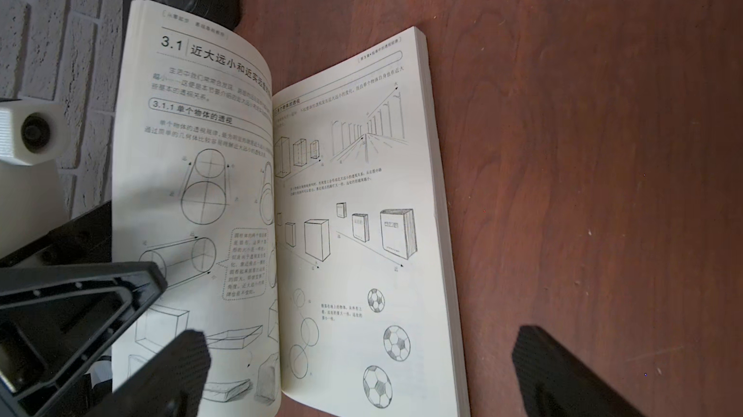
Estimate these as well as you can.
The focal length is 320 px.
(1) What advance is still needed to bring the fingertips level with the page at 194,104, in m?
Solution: ~0.150 m
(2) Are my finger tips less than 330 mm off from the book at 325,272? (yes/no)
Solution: yes
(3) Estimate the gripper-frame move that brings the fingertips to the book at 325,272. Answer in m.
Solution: left: 0.034 m, down: 0.108 m, forward: 0.141 m
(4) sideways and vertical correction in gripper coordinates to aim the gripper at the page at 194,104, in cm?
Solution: left: 11.7 cm, up: 2.4 cm
